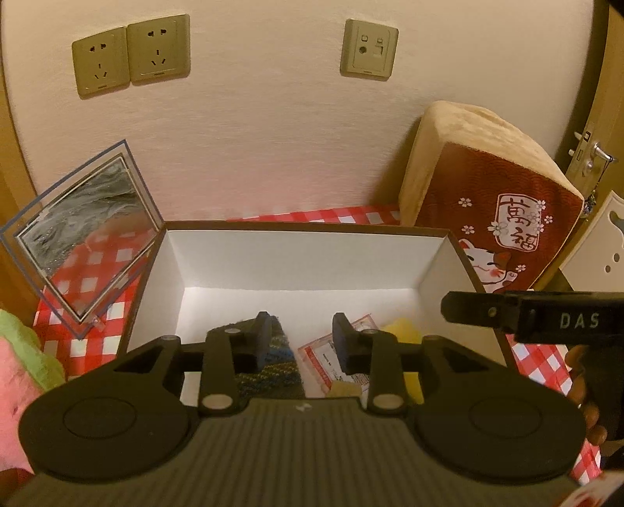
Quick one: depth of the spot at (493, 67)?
0.398 m
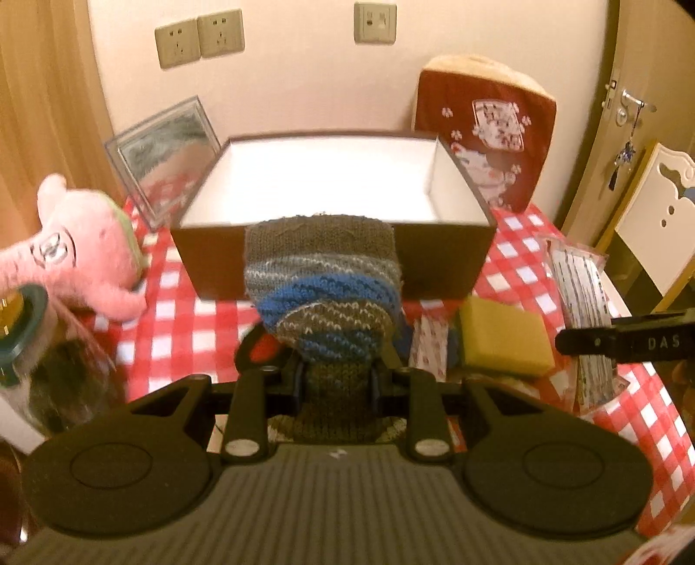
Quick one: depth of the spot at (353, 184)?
0.545 m
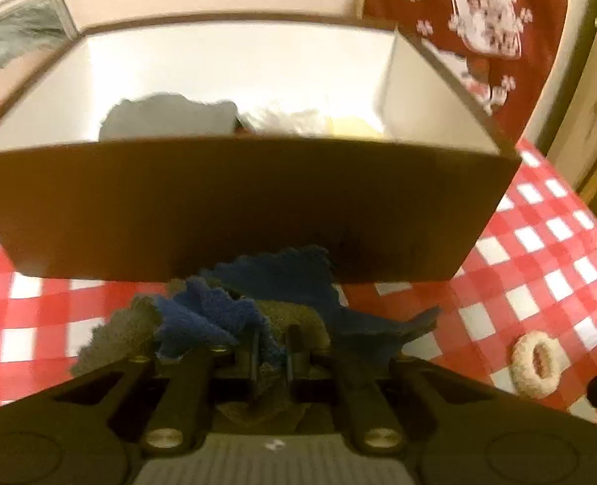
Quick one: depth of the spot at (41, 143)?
0.257 m
